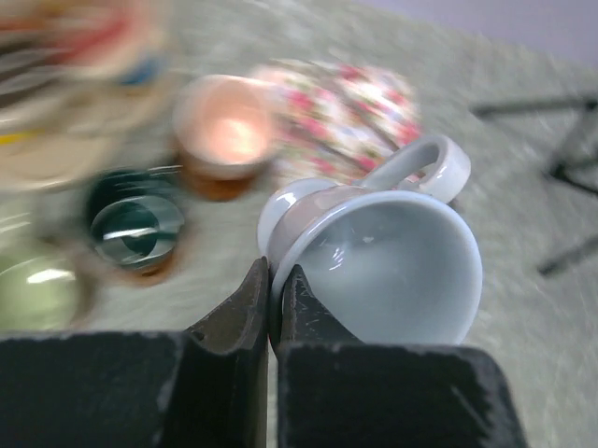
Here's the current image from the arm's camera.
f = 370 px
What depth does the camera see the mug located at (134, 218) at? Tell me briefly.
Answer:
The z-distance from the camera to the mug located at (134, 218) is 34.7 centimeters.
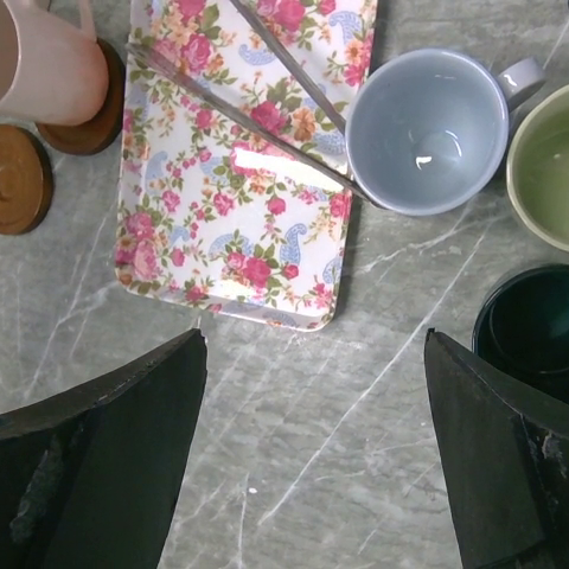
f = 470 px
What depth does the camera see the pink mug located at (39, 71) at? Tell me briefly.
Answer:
The z-distance from the camera to the pink mug located at (39, 71) is 34.1 centimeters.
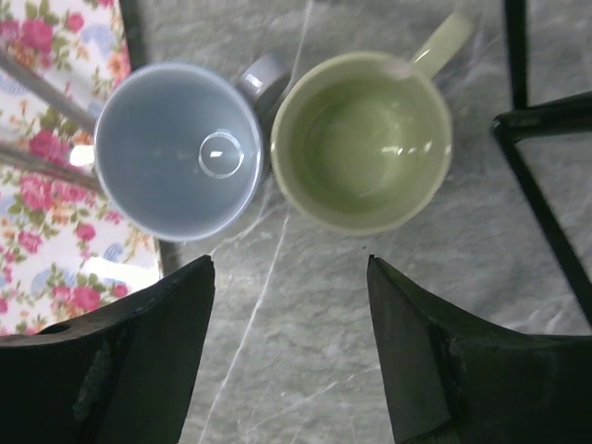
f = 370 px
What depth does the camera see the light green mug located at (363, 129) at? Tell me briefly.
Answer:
The z-distance from the camera to the light green mug located at (363, 129) is 25.9 centimeters.
